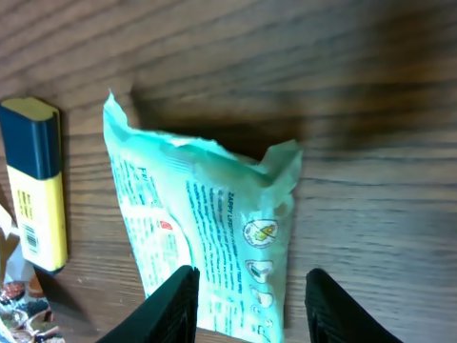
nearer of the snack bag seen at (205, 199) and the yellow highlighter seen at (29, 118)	the snack bag
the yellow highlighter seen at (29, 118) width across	0.026 m
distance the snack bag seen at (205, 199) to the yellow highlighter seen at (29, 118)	0.089 m
